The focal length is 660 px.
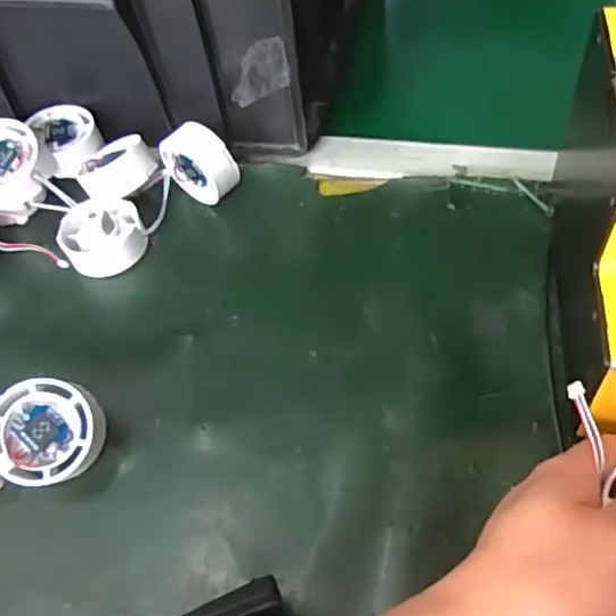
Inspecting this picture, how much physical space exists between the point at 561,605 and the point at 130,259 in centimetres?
33.8

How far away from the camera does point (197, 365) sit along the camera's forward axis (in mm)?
407

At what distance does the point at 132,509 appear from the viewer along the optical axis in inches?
14.08

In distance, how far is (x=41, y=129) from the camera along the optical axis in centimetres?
50.7

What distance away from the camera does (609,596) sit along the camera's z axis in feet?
0.748

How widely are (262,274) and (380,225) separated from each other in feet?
0.294

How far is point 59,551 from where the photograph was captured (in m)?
0.347

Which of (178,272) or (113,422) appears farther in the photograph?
(178,272)

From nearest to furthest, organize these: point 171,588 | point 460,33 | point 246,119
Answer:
point 171,588 → point 246,119 → point 460,33

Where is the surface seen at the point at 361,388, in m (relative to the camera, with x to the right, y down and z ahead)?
(0.031, 0.047, 0.384)

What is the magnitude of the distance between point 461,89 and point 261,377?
0.823 metres

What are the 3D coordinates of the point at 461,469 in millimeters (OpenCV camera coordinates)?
(81, 85, 346)

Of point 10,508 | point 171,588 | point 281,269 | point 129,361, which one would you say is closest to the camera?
point 171,588

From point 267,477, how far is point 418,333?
12.7 cm

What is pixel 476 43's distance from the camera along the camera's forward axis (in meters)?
1.031

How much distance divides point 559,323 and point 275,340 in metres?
0.175

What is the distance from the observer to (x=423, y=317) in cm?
41.2

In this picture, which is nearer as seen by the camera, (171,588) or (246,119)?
(171,588)

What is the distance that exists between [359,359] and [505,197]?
0.166 metres

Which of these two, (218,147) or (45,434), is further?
(218,147)

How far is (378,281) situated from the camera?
0.436 meters

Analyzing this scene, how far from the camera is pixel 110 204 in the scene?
46.6 centimetres

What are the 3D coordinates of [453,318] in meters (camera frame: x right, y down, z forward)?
(0.091, 0.007, 0.406)
